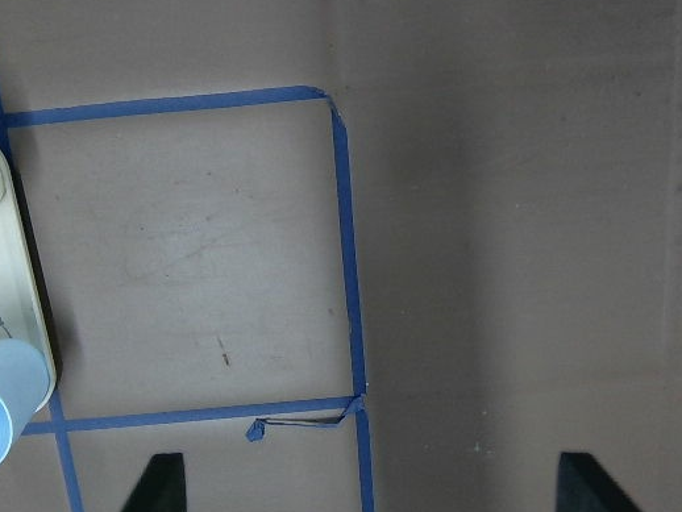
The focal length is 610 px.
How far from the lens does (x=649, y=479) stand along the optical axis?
1.660ft

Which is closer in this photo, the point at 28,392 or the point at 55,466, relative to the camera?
the point at 28,392

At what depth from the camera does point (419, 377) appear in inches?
18.88

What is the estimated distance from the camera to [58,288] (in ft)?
1.499

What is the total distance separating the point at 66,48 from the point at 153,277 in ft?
0.562

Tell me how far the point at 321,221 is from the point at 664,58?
10.43 inches

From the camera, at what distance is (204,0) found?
1.343ft

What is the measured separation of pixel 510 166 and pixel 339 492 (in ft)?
0.960

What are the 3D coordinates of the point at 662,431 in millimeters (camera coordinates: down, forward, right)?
(140, 496, 258)

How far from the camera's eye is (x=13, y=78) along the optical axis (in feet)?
1.375

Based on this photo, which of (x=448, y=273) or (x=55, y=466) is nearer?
(x=448, y=273)

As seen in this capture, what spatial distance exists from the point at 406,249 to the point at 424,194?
0.043m

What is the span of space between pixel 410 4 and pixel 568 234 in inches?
7.92

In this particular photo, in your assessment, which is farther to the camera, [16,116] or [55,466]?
[55,466]

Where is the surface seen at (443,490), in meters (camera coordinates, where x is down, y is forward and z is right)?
(0.191, 0.504, 0.083)

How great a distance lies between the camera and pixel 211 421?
48.5 centimetres

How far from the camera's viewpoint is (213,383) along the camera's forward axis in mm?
477

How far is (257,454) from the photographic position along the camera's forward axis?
0.492 meters

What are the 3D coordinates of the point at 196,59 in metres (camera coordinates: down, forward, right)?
(-0.136, 0.418, -0.100)

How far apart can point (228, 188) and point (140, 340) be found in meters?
0.137

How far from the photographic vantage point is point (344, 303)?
1.521ft
